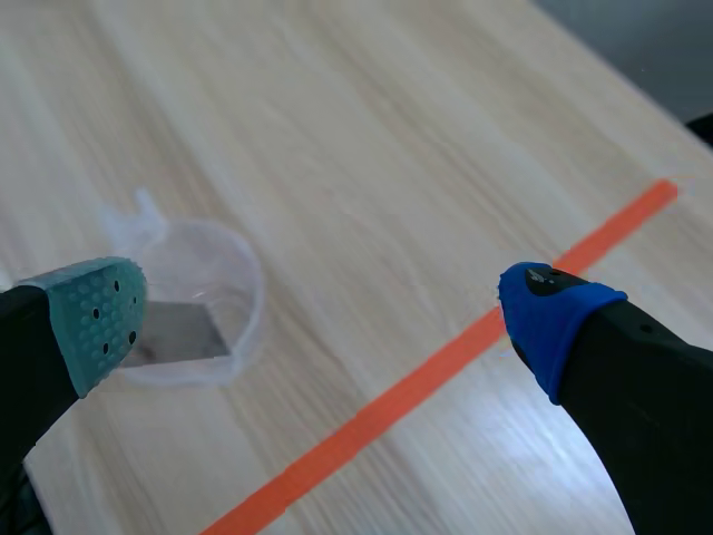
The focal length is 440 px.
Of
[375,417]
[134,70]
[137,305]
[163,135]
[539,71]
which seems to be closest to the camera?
[137,305]

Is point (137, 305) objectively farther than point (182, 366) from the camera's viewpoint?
No

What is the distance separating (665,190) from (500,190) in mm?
159

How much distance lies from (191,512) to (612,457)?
282mm

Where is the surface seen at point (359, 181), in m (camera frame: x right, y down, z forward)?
(-0.004, -0.074, 0.384)

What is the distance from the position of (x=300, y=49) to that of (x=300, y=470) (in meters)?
0.389

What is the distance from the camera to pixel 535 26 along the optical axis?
0.476 metres

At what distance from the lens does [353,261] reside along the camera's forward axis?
1.159 ft

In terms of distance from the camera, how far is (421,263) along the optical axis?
1.169 feet

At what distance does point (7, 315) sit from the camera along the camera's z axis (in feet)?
0.247

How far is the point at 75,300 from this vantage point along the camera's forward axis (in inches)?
3.52

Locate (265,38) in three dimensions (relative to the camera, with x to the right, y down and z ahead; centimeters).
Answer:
(-10.1, -23.3, 44.5)

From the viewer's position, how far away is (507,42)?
1.522 ft

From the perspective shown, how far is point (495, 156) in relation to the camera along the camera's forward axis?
40.3cm

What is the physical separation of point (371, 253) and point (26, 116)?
1.111ft

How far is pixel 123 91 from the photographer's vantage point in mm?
408

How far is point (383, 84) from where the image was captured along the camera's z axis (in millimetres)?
430

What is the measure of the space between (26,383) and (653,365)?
10.9 cm

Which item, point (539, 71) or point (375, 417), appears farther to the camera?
point (539, 71)

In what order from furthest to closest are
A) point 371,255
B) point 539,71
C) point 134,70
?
point 539,71 > point 134,70 > point 371,255

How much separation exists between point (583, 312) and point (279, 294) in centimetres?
27.6

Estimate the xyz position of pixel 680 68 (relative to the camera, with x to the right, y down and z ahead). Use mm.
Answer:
(590, -367, 802)
